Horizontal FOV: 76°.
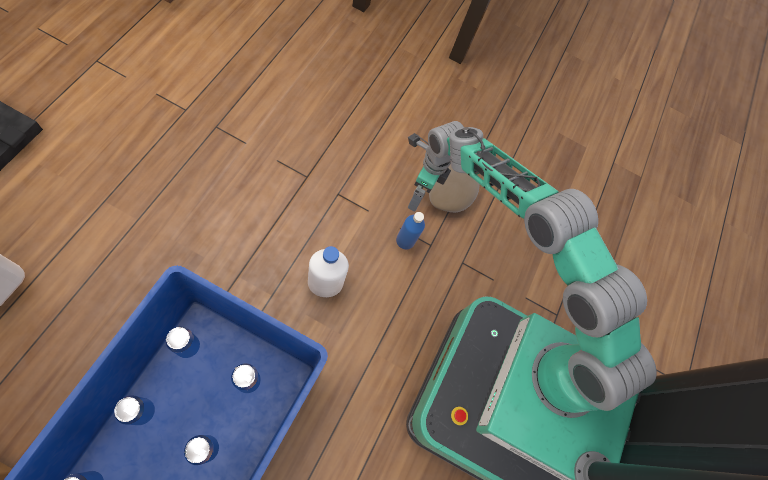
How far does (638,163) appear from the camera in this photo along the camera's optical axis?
209.4 centimetres

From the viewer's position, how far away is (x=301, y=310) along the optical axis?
1.629 metres

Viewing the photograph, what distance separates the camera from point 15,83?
5.760 feet

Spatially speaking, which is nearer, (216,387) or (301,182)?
(216,387)

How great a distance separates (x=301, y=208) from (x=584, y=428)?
3.732 feet

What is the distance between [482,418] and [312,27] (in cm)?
170.4

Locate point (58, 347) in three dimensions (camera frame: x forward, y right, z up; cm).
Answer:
(146.8, -97.3, -32.2)

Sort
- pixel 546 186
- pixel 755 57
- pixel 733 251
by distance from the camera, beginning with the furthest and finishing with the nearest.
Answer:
pixel 755 57, pixel 733 251, pixel 546 186

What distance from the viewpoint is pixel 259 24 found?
203.1cm

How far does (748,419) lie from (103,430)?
154.0cm

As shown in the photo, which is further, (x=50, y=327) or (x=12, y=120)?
(x=12, y=120)

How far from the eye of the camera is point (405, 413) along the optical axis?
156.4 centimetres

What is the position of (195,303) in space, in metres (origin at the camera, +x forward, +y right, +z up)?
(1.570, -0.603, -0.203)

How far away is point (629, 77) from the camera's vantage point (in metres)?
2.272

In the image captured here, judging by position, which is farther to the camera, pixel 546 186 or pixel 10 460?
pixel 10 460

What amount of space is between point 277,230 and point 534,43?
1.472m

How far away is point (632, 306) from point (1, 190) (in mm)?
1868

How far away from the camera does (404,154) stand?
191.7 centimetres

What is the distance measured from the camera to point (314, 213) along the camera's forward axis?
1.763 meters

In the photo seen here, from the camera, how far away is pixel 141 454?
1395 mm

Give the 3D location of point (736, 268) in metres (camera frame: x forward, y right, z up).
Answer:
(1.980, 1.421, -0.115)

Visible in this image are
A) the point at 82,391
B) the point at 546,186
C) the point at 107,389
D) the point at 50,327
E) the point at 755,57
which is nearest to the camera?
the point at 546,186

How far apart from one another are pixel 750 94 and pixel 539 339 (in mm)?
2098
